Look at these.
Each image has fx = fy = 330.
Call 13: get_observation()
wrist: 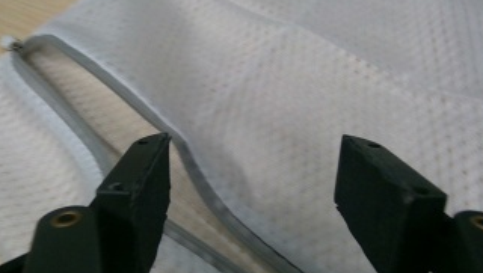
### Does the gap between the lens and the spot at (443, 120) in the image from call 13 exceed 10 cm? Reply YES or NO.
YES

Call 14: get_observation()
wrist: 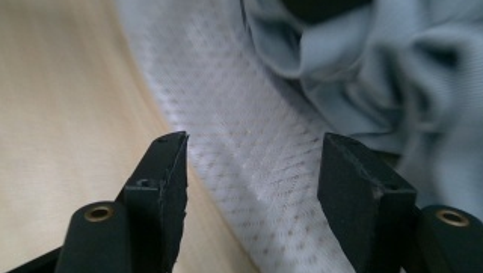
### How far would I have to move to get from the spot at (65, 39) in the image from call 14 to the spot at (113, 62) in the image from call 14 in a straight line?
3.5 cm

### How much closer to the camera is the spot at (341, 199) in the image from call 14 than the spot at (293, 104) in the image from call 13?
9.7 cm

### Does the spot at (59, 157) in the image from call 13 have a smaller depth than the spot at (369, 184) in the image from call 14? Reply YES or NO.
NO

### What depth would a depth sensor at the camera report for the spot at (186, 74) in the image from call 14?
17.5 cm

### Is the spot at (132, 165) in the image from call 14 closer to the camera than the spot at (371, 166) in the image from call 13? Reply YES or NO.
NO

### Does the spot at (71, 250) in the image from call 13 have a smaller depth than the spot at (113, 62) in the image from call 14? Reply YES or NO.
YES

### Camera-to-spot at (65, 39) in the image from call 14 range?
18.2 cm

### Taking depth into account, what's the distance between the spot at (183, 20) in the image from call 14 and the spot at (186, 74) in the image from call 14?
3.8 cm

